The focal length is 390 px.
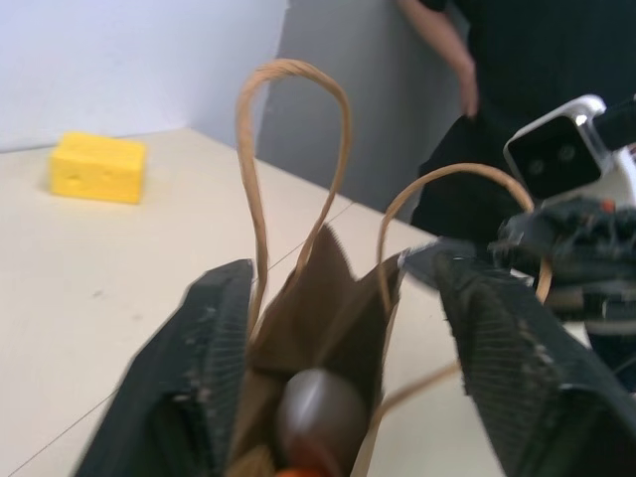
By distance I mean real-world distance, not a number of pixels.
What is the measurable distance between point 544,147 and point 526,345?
17.4 cm

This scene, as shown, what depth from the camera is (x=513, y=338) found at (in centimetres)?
6.5

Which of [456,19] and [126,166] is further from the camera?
[456,19]

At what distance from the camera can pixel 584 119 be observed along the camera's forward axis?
186mm

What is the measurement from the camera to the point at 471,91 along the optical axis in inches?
33.90

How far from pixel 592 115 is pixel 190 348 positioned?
21.3 cm

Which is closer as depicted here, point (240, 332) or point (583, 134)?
point (240, 332)

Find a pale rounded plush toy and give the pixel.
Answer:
(320, 417)

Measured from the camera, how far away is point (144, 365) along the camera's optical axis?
0.207 feet

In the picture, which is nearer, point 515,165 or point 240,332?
point 240,332

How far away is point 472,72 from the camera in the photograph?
86.2 centimetres

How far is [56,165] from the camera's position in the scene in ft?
1.541

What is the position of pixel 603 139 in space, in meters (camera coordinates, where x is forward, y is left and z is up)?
(0.185, -0.138, 0.049)

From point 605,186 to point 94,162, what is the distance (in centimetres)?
52.0

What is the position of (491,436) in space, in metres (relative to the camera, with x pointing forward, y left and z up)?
(0.075, -0.034, -0.038)

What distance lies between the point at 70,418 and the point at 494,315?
0.983ft

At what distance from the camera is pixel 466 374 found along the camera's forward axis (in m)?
0.081

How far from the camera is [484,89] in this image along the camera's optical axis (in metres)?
0.838
